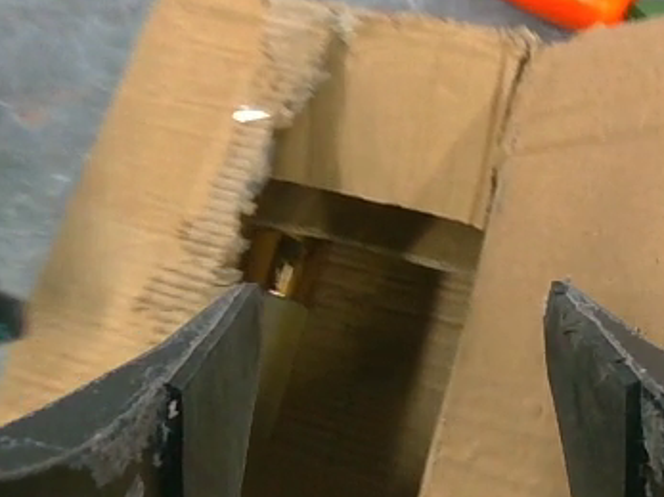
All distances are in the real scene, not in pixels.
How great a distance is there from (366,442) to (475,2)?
271 millimetres

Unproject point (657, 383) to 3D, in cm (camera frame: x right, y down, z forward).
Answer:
(4.1, 1.7, 9.2)

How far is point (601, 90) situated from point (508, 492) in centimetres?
13.3

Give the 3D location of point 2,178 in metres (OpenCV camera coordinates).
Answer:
(-0.207, -0.045, 0.495)

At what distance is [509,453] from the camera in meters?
0.225

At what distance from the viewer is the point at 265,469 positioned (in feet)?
1.299

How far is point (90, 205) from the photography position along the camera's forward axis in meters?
0.277

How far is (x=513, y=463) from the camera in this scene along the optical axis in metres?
0.224

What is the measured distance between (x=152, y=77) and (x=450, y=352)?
20.5 cm

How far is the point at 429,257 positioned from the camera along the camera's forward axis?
0.361 metres

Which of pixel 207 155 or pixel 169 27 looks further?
pixel 169 27

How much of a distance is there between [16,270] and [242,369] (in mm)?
386

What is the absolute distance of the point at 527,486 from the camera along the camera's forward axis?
221 mm

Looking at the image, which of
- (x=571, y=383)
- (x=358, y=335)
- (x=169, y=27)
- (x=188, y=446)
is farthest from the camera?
(x=358, y=335)

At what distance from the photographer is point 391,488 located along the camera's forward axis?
0.380 metres

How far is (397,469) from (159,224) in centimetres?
19.1

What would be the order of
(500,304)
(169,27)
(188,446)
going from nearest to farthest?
(188,446) < (500,304) < (169,27)

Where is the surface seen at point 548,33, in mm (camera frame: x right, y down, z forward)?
(132, -131, 440)

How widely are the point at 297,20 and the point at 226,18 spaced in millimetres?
28

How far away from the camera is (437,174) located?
0.937ft

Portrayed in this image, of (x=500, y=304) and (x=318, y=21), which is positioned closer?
(x=500, y=304)

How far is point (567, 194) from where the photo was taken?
0.776 ft

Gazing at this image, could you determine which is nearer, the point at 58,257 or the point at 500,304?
the point at 500,304
